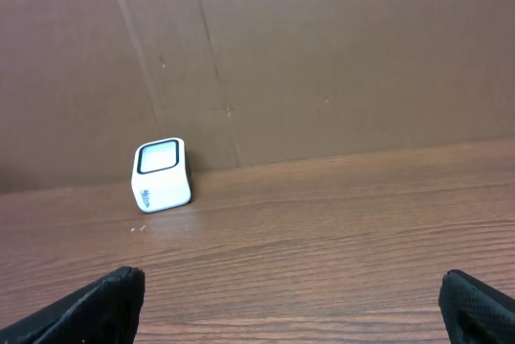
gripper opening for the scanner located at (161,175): 92 millimeters
